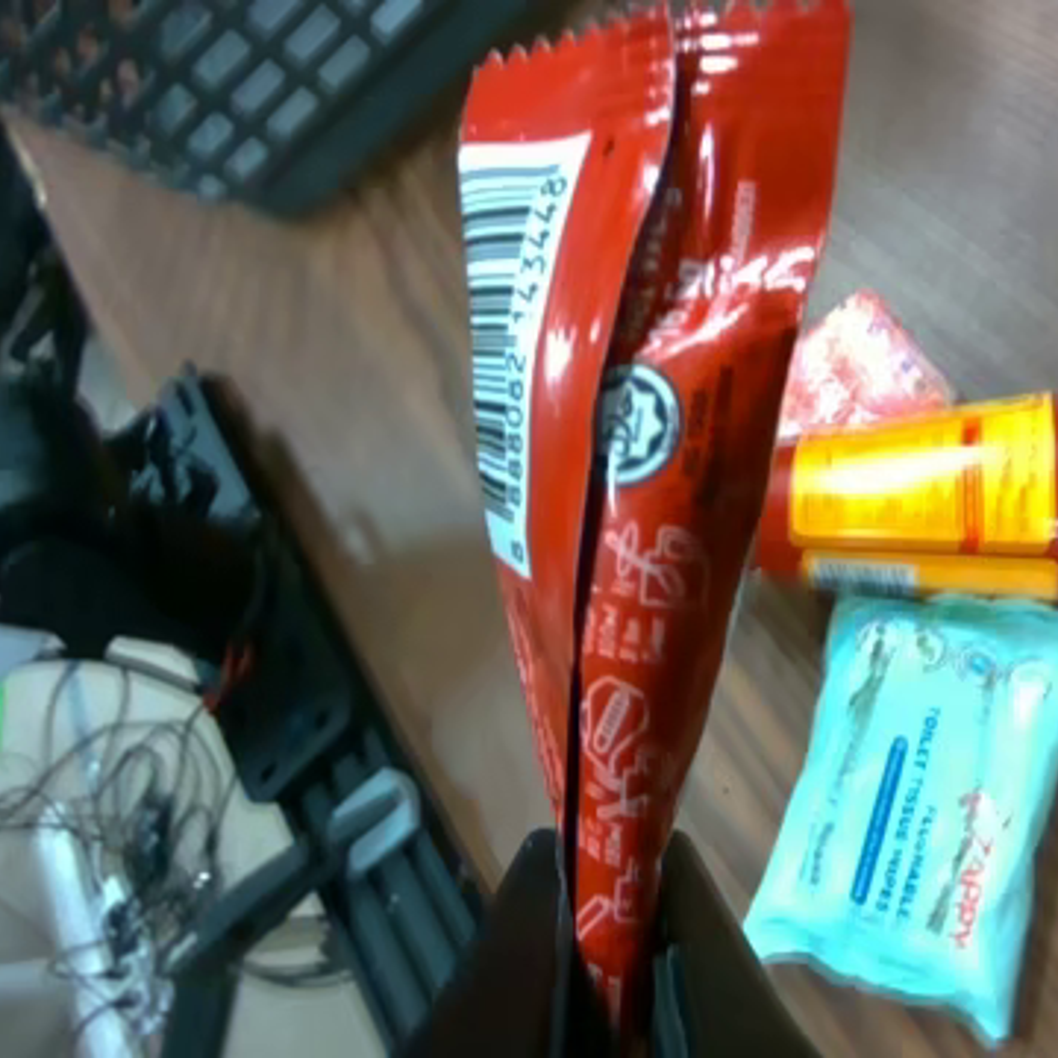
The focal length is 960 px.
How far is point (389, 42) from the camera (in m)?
0.46
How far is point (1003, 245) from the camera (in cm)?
33.4
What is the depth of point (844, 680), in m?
0.29
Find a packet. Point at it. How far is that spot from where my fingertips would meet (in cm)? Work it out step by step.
Where the fingertips would meet: at (608, 876), depth ≈ 9.5 cm
Packet: at (891, 906), depth ≈ 27.0 cm
Forward = object depth - fingertip depth = 27.0 - 9.5 = 17.5 cm
Right of the fingertips ≈ 8.0 cm
Down from the fingertips ≈ 7.3 cm
Straight-line distance = sqrt(forward^2 + right^2 + down^2) = sqrt(17.5^2 + 8.0^2 + 7.3^2) = 20.6 cm
